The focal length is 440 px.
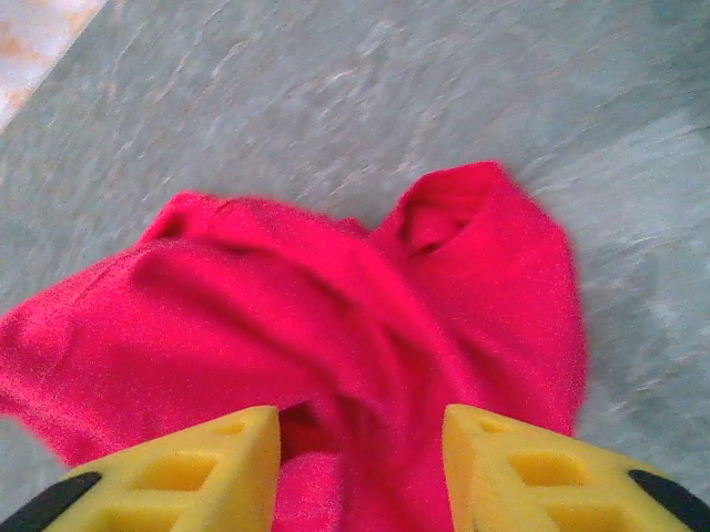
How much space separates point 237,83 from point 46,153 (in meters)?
0.288

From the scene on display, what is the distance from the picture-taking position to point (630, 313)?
0.192 meters

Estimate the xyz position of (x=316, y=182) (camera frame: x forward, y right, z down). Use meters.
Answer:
(0.280, -0.028, -0.052)

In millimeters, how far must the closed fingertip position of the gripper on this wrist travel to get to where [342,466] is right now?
88

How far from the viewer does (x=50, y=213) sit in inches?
17.99

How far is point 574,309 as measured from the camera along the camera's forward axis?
186mm

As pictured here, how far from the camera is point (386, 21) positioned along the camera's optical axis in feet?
0.836

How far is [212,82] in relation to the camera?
1.086 ft

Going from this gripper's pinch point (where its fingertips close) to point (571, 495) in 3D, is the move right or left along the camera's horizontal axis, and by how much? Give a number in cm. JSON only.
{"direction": "right", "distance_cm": 2.8}

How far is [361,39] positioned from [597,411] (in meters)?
0.242

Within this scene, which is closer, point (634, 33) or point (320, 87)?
point (634, 33)

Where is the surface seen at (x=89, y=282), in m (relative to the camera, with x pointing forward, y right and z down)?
(0.154, -0.097, 0.007)

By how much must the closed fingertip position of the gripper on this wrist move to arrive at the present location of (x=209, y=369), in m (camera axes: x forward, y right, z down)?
(0.057, -0.053, 0.002)

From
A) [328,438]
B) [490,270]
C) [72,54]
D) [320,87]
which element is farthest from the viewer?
[72,54]

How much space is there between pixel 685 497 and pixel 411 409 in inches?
5.49

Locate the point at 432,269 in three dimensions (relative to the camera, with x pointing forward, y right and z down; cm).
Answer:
(21.0, 3.5, 0.4)

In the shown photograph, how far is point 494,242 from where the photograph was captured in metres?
0.201

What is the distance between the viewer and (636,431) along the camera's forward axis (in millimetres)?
191

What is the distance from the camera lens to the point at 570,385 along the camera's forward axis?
17.7 centimetres

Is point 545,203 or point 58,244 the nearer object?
point 545,203

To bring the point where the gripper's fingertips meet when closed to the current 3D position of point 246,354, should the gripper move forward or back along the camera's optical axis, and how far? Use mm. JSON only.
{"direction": "forward", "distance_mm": 63}

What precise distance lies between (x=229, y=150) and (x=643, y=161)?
261 mm

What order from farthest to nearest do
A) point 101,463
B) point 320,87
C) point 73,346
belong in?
point 320,87 > point 73,346 > point 101,463

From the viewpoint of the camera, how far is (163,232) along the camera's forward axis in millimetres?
203

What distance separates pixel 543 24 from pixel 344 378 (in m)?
0.193

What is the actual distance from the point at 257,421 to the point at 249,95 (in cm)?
28.2

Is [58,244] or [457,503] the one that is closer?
[457,503]
